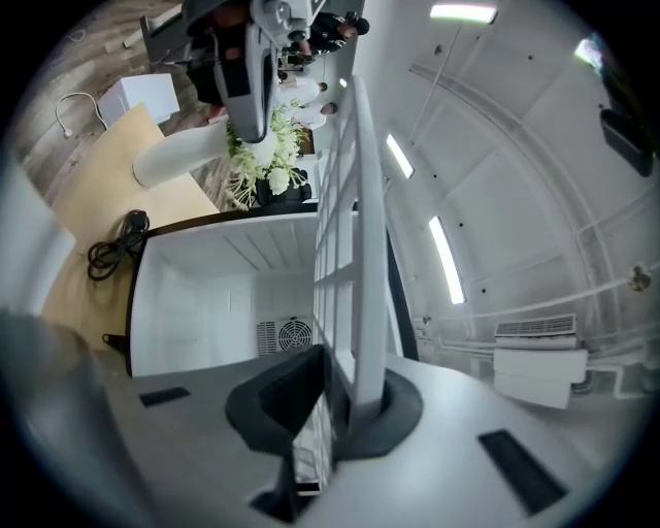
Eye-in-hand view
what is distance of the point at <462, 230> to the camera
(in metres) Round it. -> It's roughly 2.0m from the lens.
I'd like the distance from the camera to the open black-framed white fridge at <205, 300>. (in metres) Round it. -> About 0.3m.
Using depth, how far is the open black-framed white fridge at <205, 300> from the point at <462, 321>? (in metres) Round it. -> Looks like 2.9m.
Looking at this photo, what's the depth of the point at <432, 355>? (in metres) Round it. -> Approximately 2.4m.
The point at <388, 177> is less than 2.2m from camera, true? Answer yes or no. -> no
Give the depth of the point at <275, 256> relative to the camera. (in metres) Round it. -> Its depth is about 0.3m.
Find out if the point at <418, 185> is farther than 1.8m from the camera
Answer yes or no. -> yes
